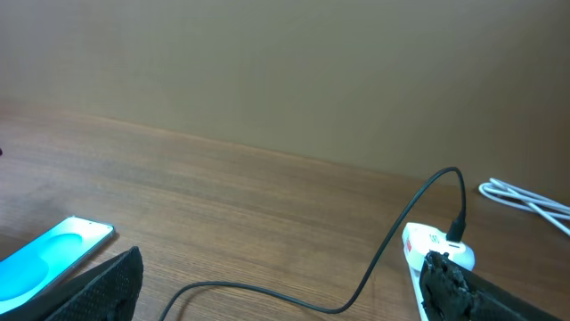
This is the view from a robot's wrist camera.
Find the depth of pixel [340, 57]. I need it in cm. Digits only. 53.8
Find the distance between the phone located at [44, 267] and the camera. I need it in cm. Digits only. 29.0
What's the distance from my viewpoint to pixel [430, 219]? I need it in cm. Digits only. 47.1
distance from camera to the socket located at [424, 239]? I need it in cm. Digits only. 32.7
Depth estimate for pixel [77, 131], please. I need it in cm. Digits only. 60.0
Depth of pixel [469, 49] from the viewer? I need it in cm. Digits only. 49.4
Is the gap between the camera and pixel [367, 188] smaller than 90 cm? Yes.
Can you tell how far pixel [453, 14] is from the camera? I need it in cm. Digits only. 47.8
